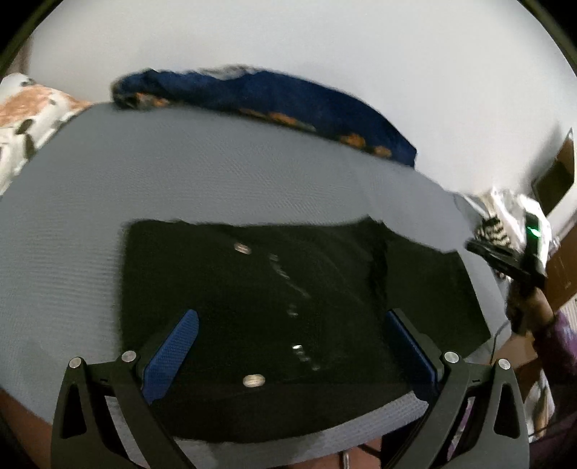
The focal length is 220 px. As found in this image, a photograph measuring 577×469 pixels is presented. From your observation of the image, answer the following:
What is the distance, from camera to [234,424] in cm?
11.8

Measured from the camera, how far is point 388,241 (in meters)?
0.298

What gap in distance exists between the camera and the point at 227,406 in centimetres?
12.5

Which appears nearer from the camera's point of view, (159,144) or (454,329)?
(454,329)

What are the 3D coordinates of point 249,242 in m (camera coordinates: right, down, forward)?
(-0.037, -0.003, 0.212)

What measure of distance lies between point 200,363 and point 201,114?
0.464 meters

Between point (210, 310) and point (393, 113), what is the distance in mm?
694

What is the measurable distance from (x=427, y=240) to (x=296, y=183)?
0.286 meters

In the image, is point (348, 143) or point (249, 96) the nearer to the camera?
point (249, 96)

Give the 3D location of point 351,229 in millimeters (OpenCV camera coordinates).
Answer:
(84, -22, 290)

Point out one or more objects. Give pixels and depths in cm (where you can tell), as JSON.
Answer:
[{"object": "purple sleeve", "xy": [555, 343]}, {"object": "brown-spotted white pillow", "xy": [32, 115]}, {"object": "black folded pants", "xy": [289, 299], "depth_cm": 19.5}, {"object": "grey honeycomb-mesh bed cover", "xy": [224, 173]}, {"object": "pale wall", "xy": [325, 47]}]

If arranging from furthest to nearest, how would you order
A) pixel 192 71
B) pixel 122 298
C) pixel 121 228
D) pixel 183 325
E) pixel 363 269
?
pixel 192 71
pixel 363 269
pixel 121 228
pixel 122 298
pixel 183 325

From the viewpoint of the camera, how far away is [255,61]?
0.408m

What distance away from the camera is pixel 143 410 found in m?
0.039

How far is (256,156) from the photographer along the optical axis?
0.352 metres

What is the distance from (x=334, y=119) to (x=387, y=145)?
180 millimetres

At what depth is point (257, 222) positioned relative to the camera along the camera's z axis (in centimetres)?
26.6

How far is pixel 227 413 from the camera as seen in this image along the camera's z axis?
0.399 ft
